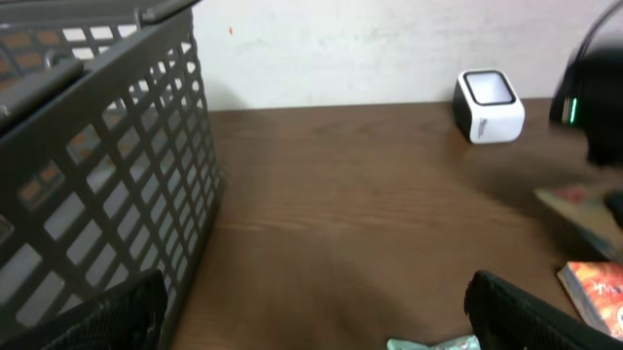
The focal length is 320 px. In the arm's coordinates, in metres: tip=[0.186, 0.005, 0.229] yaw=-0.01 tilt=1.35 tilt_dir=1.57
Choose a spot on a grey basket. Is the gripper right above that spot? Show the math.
Grey basket: at (111, 190)
Where the gripper would land: below the image
Gap right in the image ≈ -0.134 m
Gap up in the image ≈ 0.101 m
Image right, in the arm's axes = (cos(yaw), sin(yaw)) = (cos(-0.01), sin(-0.01)) = (1.000, -0.010)
Image up, in the arm's axes = (-sin(yaw), cos(yaw)) = (0.010, 1.000)
Move = gap right × image right + gap up × image up = -0.134 × (1.000, -0.010) + 0.101 × (0.010, 1.000) = (-0.133, 0.102) m
Target = tip + move = (0.186, 0.005) + (-0.133, 0.102) = (0.053, 0.107) m
Length of the move = √((-0.133)² + 0.102²) = 0.168 m
Lined up (within 0.02 m)? 0.168 ≥ 0.02, so no
